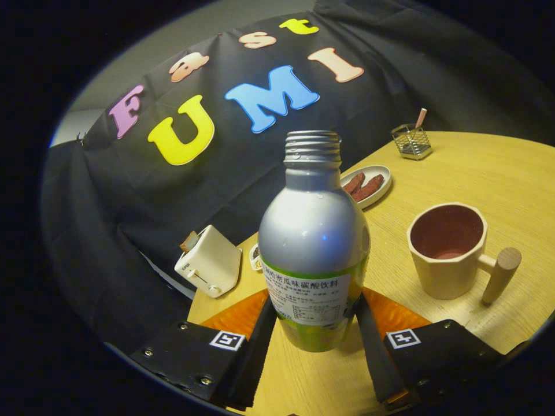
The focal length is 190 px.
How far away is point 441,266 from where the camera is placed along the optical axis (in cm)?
10.1

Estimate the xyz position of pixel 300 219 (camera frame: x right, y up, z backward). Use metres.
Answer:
(0.010, -0.006, -0.083)

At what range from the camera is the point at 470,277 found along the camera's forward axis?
0.310 feet

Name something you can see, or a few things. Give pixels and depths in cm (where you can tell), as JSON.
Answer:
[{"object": "cream cup", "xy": [450, 251]}, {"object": "orange coaster", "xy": [398, 315], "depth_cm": 7.7}, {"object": "small white toaster", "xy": [208, 261], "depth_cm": 43.9}, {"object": "white oval dish", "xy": [367, 185], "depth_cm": 42.2}, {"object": "wooden table", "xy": [496, 173]}, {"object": "wire holder", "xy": [411, 141]}]

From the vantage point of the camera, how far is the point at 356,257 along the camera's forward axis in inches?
3.24

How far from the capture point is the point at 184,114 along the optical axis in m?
0.66

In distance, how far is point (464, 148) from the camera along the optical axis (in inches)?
11.74

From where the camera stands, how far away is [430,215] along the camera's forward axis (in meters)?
0.14

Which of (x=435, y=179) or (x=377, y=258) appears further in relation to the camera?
(x=435, y=179)

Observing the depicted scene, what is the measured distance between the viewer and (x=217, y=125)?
2.228 ft

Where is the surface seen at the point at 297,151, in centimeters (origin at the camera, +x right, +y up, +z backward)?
(0.8, 3.1, -8.5)

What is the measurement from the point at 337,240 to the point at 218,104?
0.83 metres

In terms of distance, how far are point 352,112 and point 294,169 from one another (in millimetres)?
812

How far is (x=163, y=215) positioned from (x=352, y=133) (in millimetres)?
925

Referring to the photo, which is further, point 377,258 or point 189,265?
point 189,265

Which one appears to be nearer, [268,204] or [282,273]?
[282,273]

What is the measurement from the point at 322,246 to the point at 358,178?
48.2 cm

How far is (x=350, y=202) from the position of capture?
8.9cm
